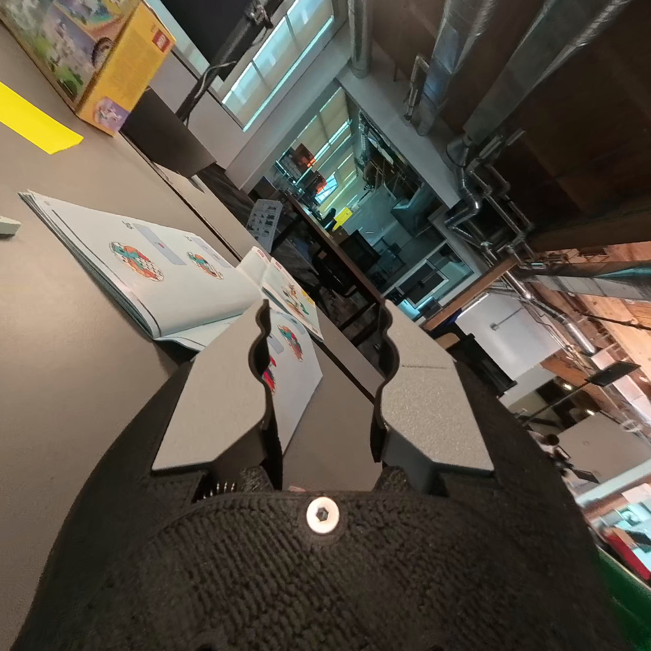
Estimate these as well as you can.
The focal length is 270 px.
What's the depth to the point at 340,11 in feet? 13.2 ft
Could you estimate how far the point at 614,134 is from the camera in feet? 8.9 ft
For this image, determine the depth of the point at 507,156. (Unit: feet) 12.2 ft
